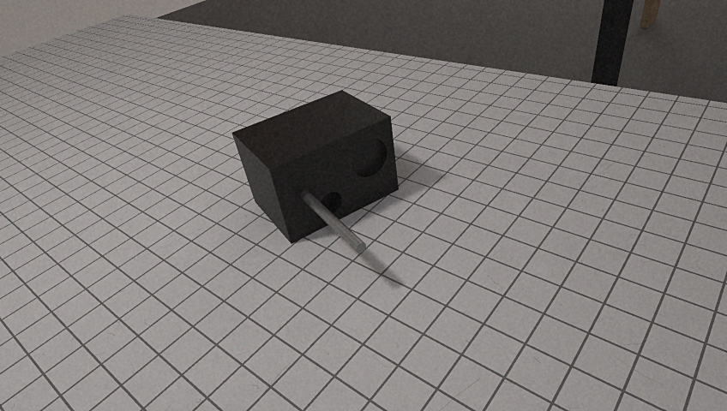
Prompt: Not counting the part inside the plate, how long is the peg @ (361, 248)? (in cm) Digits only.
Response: 6

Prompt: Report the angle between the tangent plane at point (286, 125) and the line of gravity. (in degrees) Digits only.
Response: 90

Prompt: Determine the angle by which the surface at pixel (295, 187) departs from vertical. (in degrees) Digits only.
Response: 0

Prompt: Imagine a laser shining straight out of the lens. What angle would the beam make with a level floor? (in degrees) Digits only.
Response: 37

